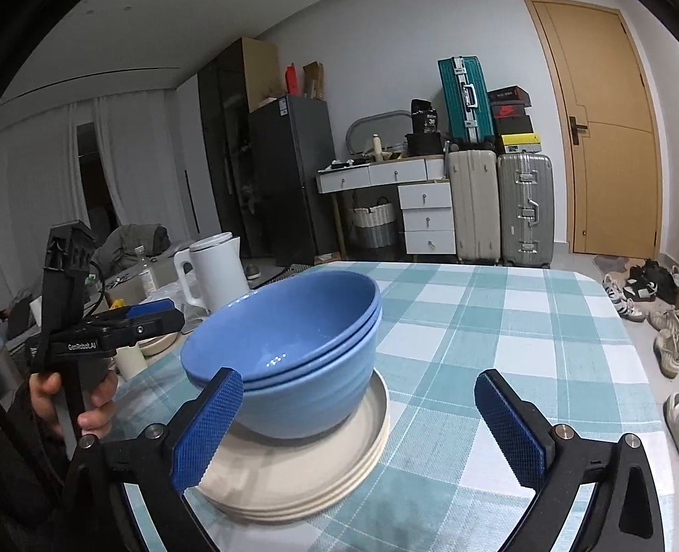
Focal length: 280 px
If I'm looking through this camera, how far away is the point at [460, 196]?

174cm.

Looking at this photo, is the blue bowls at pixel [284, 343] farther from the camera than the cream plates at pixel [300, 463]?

Yes.

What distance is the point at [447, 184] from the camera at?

177cm.

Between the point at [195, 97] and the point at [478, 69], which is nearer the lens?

The point at [478, 69].

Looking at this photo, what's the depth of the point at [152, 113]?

285cm.

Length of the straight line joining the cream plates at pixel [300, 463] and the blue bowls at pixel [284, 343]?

14cm.

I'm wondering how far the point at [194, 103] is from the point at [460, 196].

337cm.

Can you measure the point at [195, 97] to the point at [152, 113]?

81cm.

